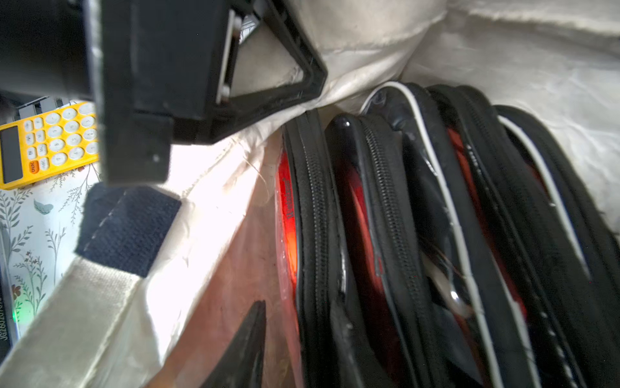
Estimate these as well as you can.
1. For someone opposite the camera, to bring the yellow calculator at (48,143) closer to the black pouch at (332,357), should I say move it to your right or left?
left
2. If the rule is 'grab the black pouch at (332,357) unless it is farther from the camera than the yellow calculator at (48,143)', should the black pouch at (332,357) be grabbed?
yes
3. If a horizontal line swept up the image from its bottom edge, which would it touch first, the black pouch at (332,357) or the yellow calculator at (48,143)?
the black pouch
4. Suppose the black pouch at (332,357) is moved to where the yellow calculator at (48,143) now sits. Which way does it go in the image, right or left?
left
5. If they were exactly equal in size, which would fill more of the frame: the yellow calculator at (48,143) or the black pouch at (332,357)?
the black pouch
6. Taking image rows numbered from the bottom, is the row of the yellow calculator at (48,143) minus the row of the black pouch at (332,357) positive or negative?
positive
